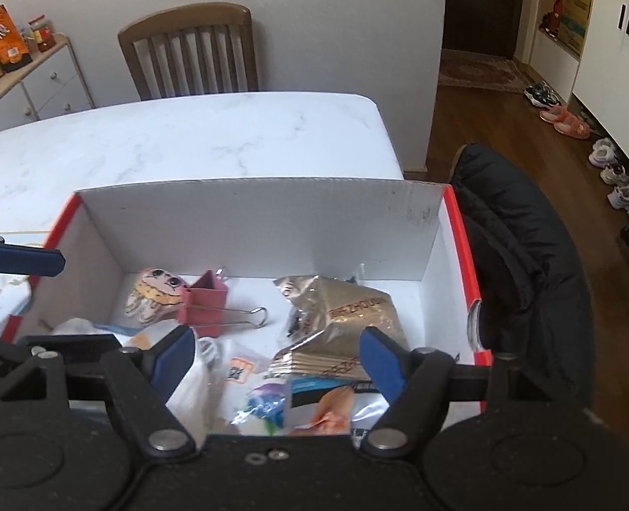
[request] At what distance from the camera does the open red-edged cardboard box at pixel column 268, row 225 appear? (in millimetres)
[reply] 265 millimetres
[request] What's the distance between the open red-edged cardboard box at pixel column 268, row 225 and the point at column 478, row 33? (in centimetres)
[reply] 286.6 centimetres
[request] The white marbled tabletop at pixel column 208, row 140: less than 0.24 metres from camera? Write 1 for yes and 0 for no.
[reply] 0
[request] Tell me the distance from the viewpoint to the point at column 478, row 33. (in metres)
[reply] 2.232 metres
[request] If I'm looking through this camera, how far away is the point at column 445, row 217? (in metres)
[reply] 0.225 metres
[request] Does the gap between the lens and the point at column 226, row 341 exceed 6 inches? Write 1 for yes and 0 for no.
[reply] 1
